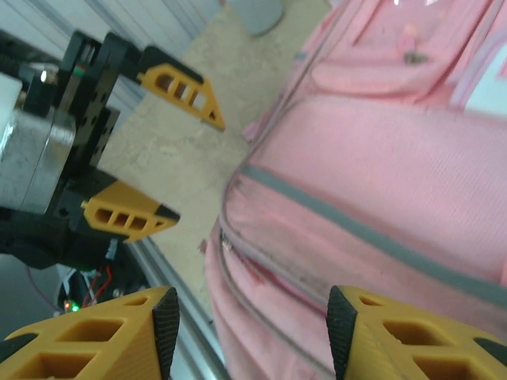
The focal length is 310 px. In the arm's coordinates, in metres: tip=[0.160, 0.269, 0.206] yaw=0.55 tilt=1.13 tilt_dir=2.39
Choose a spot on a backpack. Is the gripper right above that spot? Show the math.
Backpack: pixel (380, 174)
Going straight down, the gripper lands at: (352, 348)
Offset right in the image ≈ 0.039 m
Offset up in the image ≈ 0.103 m
Image right, in the arm's axes = (cos(yaw), sin(yaw)) = (cos(0.55), sin(0.55)) = (0.853, 0.523)
Image up, in the arm's axes = (-sin(yaw), cos(yaw)) = (-0.523, 0.853)
Move = offset right × image right + offset up × image up = 0.039 × (0.853, 0.523) + 0.103 × (-0.523, 0.853) = (-0.021, 0.108) m
New position = tip + move = (0.160, 0.269) + (-0.021, 0.108) = (0.139, 0.377) m
Distance to move = √((-0.021)² + 0.108²) = 0.110 m
Lined up (within 0.02 m)? 0.110 ≥ 0.02, so no
